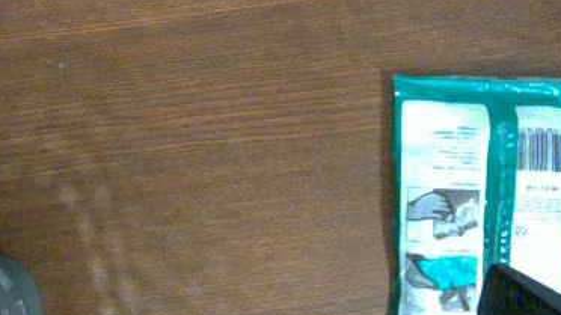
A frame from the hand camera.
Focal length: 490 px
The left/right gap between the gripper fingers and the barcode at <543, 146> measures 214 mm to the right.
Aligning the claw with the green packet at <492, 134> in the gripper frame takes 178 mm to the right and 87 mm down.
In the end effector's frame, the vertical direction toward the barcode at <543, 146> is down.
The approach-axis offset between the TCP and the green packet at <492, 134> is 236 mm.
